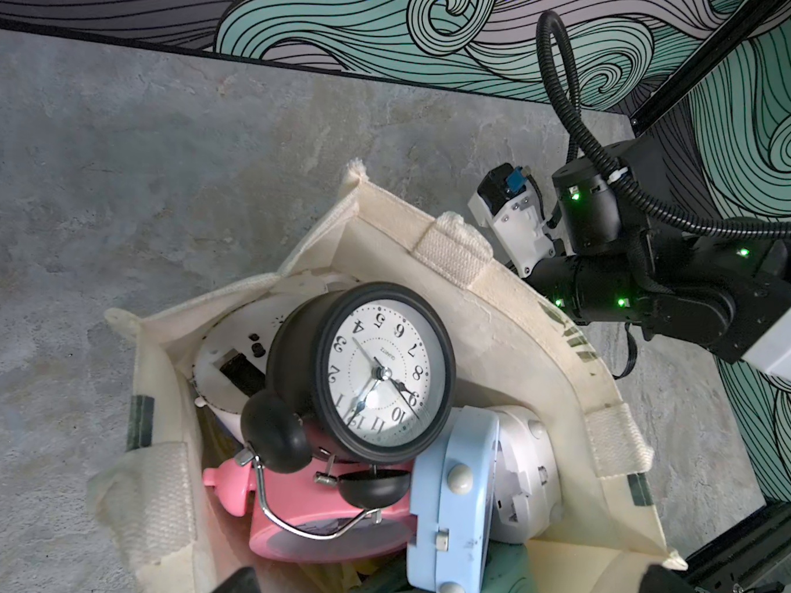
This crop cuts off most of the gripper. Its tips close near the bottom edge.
1. How far away along the pointing direction is the pink clock from the gripper fingertips? Tell me briefly.
Approx. 8.9 cm.
2. Camera view: the pink clock left or right of the gripper? Tell me briefly.
From what I can see, left.
